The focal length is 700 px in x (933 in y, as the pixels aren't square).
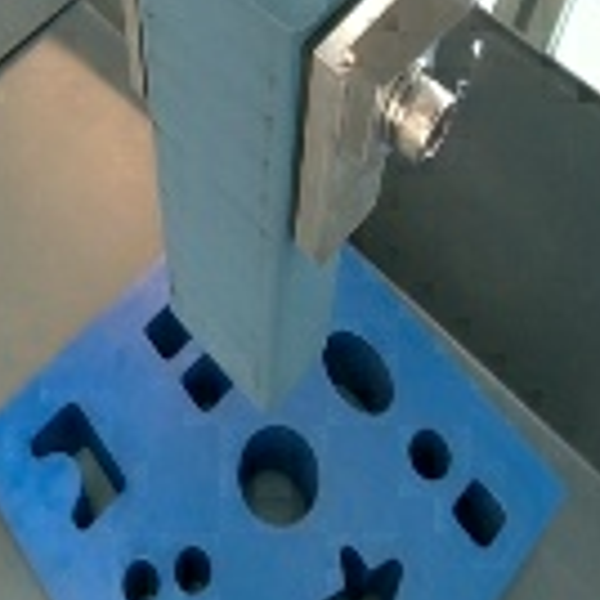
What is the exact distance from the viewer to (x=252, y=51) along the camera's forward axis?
112 millimetres

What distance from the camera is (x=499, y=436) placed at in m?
0.397

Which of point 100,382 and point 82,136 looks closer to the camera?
point 100,382

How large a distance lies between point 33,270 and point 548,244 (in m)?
0.324

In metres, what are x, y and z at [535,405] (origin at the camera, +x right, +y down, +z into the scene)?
(0.146, 0.049, 0.462)

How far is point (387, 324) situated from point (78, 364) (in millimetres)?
179

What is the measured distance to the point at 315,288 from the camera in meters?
0.164

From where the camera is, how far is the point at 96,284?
0.462 meters

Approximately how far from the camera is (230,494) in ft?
1.196

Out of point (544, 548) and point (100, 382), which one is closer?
point (100, 382)

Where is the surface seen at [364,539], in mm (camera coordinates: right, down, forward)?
(32, 91, 364)

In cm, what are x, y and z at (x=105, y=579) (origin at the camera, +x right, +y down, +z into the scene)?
(-9.6, 10.4, 33.8)

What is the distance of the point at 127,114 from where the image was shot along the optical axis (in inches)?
20.67

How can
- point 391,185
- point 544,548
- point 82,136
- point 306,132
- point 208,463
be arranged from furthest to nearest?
point 82,136 > point 391,185 > point 544,548 > point 208,463 > point 306,132

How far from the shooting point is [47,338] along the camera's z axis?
0.440 metres

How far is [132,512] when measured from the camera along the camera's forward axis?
13.90 inches

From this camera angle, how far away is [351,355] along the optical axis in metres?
0.427

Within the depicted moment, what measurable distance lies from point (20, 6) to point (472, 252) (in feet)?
1.236

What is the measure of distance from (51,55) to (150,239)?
161mm

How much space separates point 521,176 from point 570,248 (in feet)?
0.130

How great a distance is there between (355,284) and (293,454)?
0.086 metres

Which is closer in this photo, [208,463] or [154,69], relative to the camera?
[154,69]

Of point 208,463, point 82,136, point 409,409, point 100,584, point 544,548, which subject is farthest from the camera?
point 82,136
